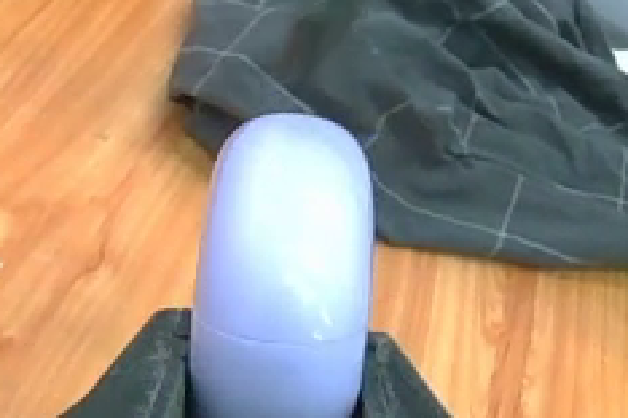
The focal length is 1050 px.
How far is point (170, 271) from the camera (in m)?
0.45
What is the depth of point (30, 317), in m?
0.41
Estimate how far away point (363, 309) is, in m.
0.12
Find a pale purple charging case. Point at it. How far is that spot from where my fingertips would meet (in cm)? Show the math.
Where the fingertips would meet: at (271, 343), depth ≈ 14.9 cm
Pale purple charging case: at (288, 242), depth ≈ 11.8 cm
Forward = object depth - fingertip depth = 11.8 - 14.9 = -3.1 cm
Right of the fingertips ≈ 0.2 cm
Down from the fingertips ≈ -1.5 cm
Distance = √(forward² + right² + down²) = √((-3.1)² + 0.2² + (-1.5)²) = 3.4 cm
